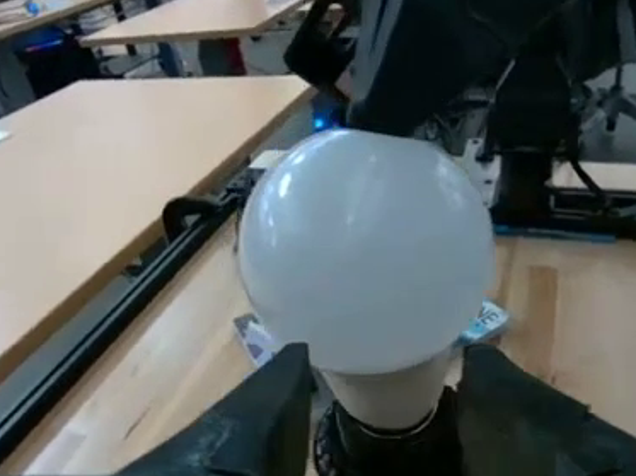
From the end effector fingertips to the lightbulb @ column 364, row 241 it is 0.03 m.
